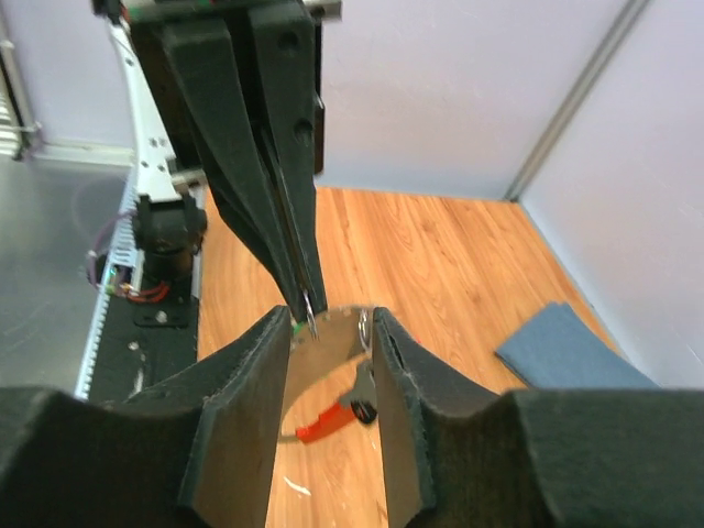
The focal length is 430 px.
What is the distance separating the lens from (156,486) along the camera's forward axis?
53 mm

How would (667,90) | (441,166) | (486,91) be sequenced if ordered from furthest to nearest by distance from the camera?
(441,166) → (486,91) → (667,90)

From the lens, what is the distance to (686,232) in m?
0.677

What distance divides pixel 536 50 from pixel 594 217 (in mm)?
343

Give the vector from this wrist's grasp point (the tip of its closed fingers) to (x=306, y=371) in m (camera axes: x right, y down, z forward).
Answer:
(-0.013, 0.032, 0.051)

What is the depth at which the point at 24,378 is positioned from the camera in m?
0.481

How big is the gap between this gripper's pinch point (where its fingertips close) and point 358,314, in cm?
4.3

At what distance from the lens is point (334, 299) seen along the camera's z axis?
675mm

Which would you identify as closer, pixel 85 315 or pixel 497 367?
pixel 85 315

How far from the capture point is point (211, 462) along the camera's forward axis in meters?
0.064

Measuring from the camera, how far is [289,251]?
18.2cm

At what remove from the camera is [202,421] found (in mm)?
61

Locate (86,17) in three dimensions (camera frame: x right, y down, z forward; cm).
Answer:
(-39.5, -36.8, 63.8)

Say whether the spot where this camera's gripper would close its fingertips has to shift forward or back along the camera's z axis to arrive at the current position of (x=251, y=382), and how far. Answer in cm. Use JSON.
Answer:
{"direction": "back", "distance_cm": 6.1}

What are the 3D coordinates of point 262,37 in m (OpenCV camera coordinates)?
(-0.030, -0.077, 0.147)

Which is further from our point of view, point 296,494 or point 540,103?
point 540,103

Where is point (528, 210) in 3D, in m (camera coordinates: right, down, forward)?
(0.432, -0.121, 1.023)

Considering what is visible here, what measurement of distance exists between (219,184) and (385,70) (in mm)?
683

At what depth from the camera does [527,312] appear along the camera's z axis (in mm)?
765

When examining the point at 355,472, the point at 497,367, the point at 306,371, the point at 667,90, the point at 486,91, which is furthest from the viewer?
the point at 486,91

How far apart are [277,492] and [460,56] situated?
767mm

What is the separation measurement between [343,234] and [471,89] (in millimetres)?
390

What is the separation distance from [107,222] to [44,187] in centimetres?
13.0

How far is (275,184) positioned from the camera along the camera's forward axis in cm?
17.6

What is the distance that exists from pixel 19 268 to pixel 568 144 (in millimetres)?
1014

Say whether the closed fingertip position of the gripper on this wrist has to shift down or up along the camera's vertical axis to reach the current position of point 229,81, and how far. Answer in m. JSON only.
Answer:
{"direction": "up", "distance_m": 0.084}

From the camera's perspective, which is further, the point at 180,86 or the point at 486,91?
the point at 486,91
